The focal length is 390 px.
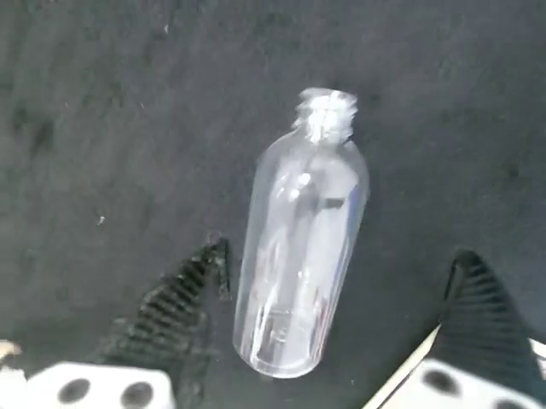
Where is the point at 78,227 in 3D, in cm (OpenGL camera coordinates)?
(-8.3, -1.2, -17.2)

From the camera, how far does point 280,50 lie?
14.4cm

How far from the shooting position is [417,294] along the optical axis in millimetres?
191

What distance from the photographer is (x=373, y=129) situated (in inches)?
6.19

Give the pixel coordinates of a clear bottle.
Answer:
[303, 265]

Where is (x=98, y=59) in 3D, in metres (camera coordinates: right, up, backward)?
(-0.063, 0.052, -0.144)

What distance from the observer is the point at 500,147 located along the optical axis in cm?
16.2

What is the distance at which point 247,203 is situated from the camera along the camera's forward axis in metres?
0.169

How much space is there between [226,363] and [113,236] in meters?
0.090

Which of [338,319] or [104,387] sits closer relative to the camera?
[104,387]

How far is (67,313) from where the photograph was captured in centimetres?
19.0

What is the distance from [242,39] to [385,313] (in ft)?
0.472

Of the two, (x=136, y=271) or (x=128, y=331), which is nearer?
(x=128, y=331)

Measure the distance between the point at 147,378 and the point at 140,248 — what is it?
0.106m

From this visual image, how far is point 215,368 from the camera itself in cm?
20.7

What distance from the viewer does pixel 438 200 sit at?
0.560 ft

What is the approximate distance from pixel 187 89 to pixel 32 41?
0.187ft

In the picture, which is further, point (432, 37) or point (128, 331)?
point (432, 37)
